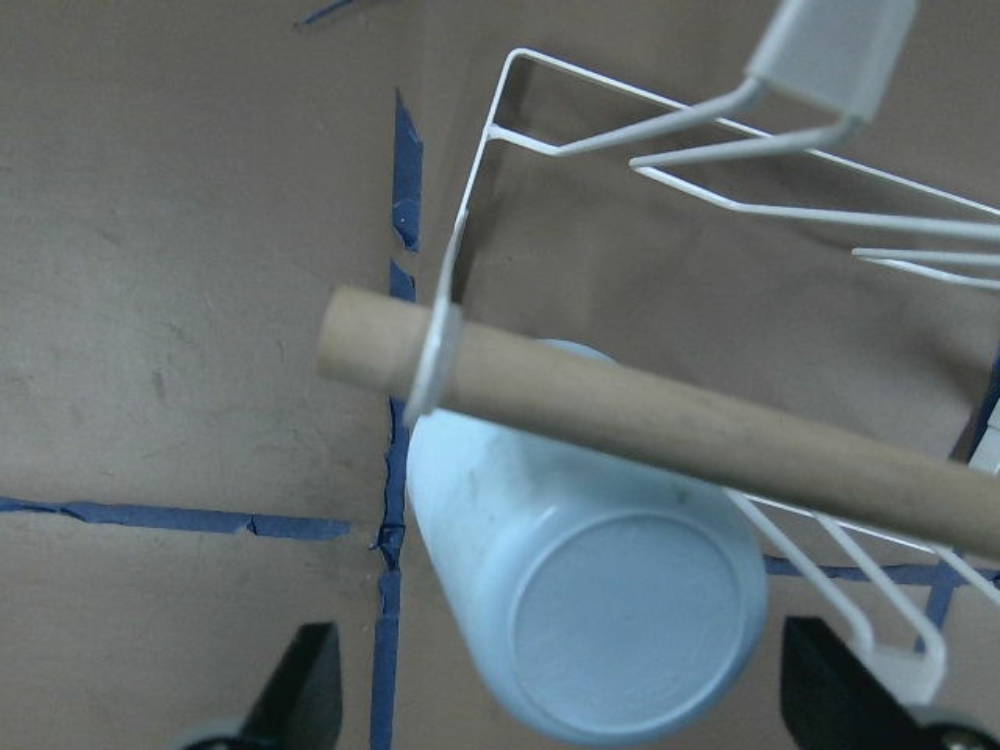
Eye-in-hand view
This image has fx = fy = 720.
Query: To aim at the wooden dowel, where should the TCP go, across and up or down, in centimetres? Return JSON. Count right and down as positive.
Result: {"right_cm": -1.0, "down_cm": -6.3}
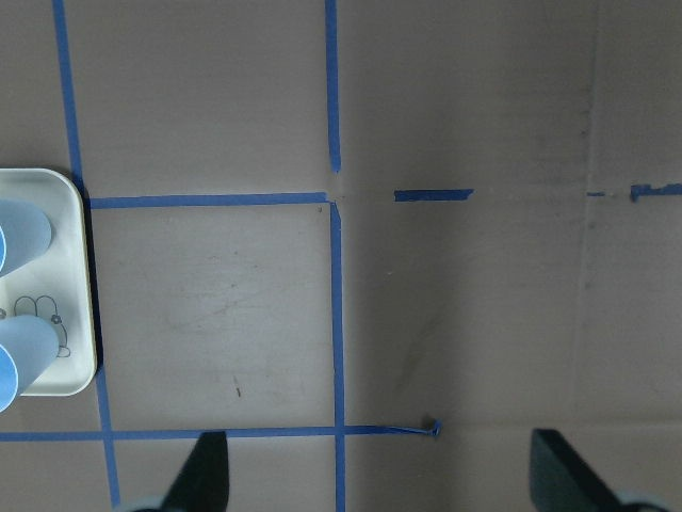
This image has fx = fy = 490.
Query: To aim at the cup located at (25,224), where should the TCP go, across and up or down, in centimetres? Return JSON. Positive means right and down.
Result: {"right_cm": -29.0, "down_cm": -5.8}
